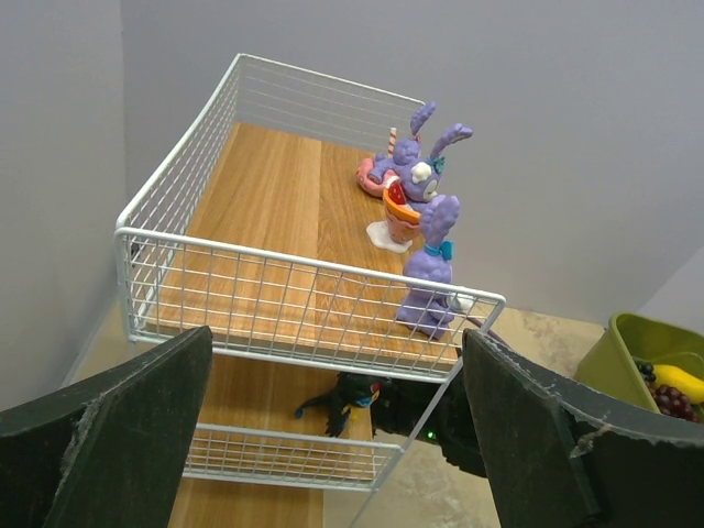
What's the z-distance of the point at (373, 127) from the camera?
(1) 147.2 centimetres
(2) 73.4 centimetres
(2)
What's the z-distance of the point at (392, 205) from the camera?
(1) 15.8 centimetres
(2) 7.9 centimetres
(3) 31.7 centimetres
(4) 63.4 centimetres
(3)
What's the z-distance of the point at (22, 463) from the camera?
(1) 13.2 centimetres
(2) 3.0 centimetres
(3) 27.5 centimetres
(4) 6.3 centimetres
(4)
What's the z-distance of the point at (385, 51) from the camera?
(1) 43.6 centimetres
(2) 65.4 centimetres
(2)
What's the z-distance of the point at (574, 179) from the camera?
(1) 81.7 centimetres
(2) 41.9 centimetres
(1)
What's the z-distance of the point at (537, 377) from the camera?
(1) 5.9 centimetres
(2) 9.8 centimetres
(2)
